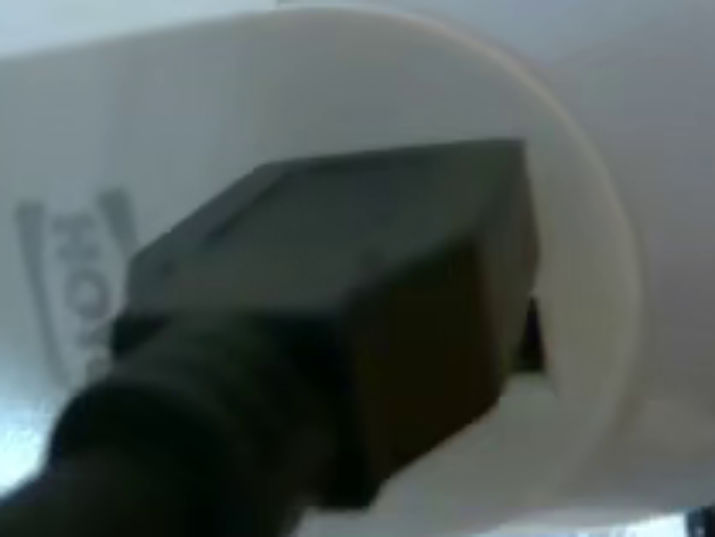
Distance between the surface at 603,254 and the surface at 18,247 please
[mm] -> 37
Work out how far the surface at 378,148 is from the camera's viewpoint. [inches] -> 2.7
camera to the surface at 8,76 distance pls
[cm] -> 7.1
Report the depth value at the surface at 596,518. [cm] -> 8.0
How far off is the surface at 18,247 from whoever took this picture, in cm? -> 7.4
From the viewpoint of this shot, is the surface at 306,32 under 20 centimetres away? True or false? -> true
